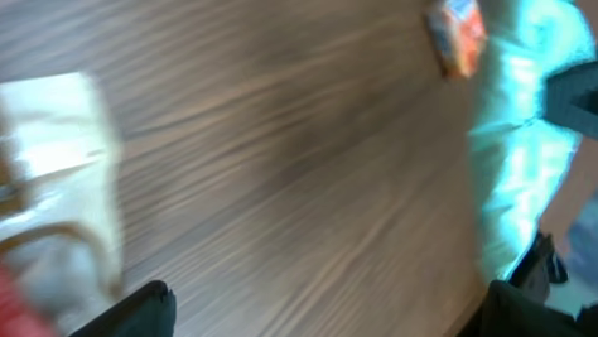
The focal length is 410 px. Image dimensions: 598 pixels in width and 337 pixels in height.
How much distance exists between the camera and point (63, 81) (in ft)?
0.71

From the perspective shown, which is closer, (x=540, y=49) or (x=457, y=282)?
(x=540, y=49)

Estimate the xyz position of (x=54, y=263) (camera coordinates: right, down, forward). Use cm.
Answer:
(-11.7, 4.5, 20.4)

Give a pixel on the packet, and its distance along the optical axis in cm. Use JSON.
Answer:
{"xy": [527, 119], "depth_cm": 16.6}

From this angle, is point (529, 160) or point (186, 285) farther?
point (186, 285)

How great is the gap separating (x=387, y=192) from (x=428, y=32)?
6.38 inches

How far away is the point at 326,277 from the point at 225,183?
0.12 meters

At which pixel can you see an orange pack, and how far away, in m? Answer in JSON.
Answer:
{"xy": [459, 32], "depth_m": 0.384}

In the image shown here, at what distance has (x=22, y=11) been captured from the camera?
20.7cm

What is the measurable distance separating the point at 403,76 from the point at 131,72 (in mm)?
237

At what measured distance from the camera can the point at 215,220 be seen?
0.911 feet

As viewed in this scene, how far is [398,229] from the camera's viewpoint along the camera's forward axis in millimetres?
387

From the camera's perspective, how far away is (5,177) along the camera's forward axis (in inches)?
7.54

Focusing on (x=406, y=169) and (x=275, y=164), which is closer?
(x=275, y=164)

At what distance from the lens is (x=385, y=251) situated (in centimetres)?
38.0

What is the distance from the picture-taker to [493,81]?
6.41 inches

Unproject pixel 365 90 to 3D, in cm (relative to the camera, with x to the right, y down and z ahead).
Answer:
(5.7, -6.7, 34.7)

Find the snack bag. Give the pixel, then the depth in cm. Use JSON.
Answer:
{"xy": [30, 182], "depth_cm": 19.6}

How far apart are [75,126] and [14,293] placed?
82 millimetres

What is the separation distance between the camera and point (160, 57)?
248 millimetres
